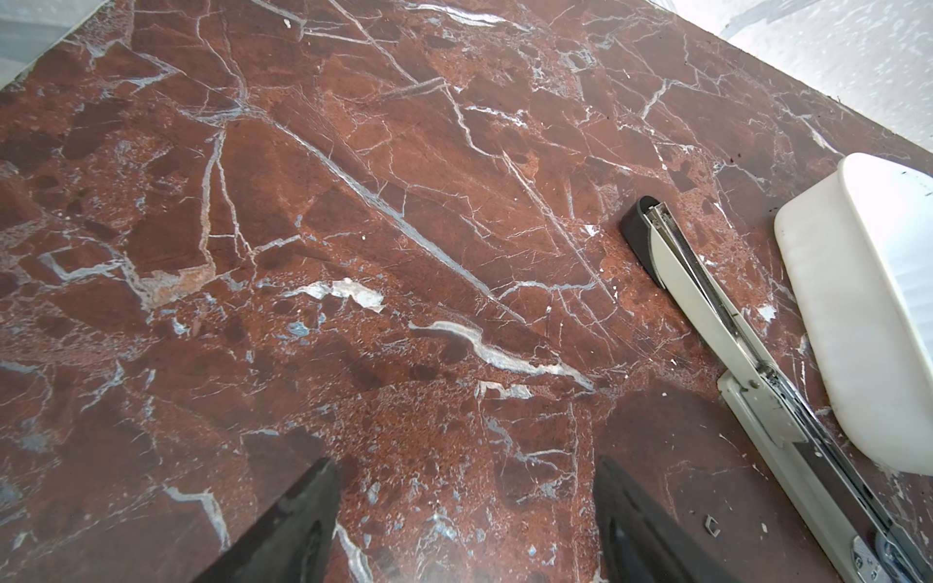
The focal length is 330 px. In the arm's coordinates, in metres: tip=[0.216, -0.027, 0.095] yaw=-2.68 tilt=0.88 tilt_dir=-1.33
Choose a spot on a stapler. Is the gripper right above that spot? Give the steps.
Stapler: pixel (701, 302)
Spot straight below the gripper: (417, 457)
Error right in the picture ≈ 0.195 m
Error up in the picture ≈ 0.091 m
Picture right, in the arm's axes = (cos(yaw), sin(yaw)) = (cos(-2.68), sin(-2.68)) = (-0.895, -0.445)
Picture up, in the arm's axes = (-sin(yaw), cos(yaw)) = (0.445, -0.895)
Move = error right × picture right + error up × picture up = 0.195 × (-0.895, -0.445) + 0.091 × (0.445, -0.895) = (-0.134, -0.168) m
Target = tip + move = (0.216, -0.027) + (-0.134, -0.168) = (0.082, -0.195) m
Distance to move = √((-0.134)² + (-0.168)²) = 0.215 m
Lined up (within 0.02 m)? 0.215 ≥ 0.02, so no
